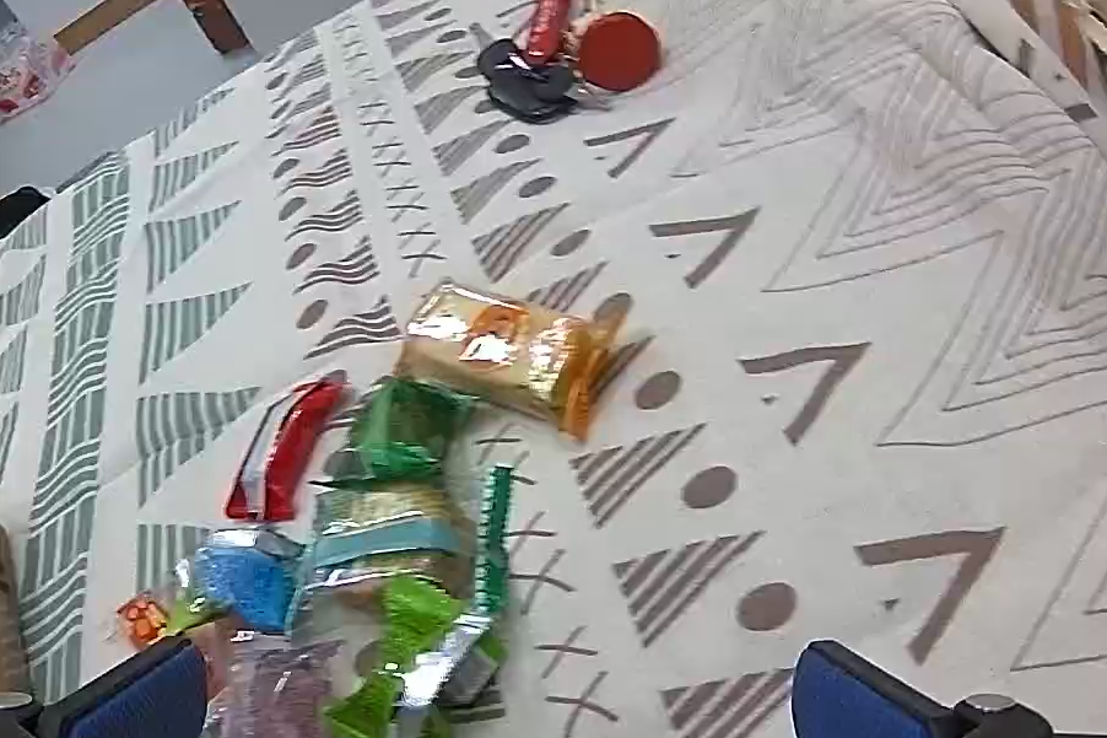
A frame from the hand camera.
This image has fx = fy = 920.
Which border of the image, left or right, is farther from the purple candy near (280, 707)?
Right
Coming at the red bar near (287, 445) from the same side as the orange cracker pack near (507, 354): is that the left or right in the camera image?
Right
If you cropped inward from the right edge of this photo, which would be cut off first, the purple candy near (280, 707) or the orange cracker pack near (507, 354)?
The orange cracker pack
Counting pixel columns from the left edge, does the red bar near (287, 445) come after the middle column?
No
